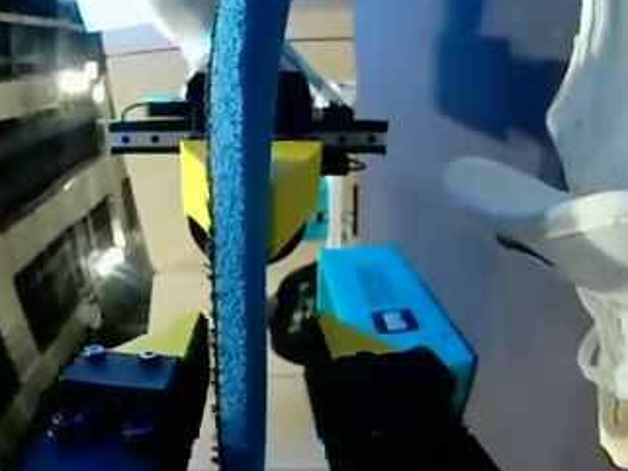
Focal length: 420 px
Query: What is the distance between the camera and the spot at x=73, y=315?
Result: Close to 4.9 m.
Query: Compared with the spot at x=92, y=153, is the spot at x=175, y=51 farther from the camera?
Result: no
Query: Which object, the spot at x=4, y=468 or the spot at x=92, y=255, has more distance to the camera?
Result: That would be the spot at x=92, y=255.
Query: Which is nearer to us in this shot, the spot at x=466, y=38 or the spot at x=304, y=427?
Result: Pretty sure it's the spot at x=466, y=38.
